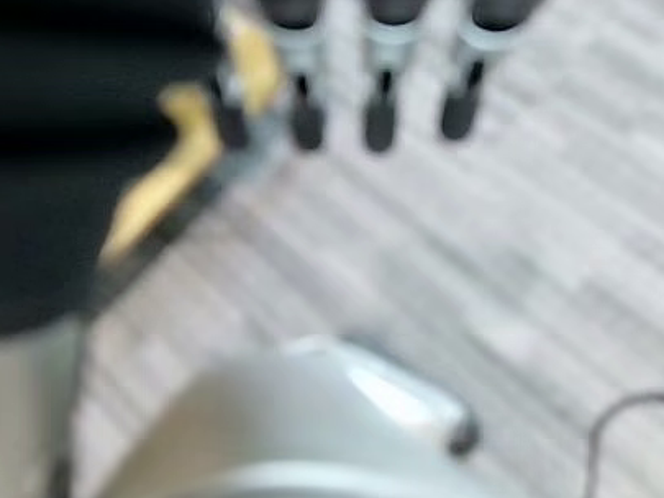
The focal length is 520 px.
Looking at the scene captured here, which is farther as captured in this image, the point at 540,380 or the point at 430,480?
the point at 540,380

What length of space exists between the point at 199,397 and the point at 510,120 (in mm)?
549

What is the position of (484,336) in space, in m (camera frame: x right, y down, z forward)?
(0.175, 0.100, 0.589)

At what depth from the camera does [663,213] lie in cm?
58.5

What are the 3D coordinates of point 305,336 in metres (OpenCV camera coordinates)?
(-0.031, 0.105, 0.628)

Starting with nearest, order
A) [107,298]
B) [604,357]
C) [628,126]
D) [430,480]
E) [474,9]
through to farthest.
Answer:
1. [474,9]
2. [430,480]
3. [604,357]
4. [628,126]
5. [107,298]

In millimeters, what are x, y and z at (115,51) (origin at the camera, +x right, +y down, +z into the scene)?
(-27, -24, 64)

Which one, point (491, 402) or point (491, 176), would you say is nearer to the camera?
point (491, 402)

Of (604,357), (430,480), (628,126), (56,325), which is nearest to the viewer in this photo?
(56,325)

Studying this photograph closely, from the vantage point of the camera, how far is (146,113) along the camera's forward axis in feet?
0.286

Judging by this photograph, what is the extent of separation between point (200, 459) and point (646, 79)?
27.22 inches

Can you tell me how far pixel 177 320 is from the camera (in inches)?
25.99

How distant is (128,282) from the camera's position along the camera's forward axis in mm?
684

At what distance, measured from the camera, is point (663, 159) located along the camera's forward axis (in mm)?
603

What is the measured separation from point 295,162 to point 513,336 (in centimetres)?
35.1

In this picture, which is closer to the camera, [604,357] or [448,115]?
[448,115]

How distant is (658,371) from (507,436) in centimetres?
17.5

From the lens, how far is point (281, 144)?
2.311 ft

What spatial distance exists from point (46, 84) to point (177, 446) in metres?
0.186

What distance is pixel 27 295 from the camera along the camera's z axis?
118mm

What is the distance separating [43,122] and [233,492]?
14.3 centimetres

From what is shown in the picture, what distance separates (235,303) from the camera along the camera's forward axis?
2.143ft

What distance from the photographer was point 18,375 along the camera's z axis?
0.139 meters
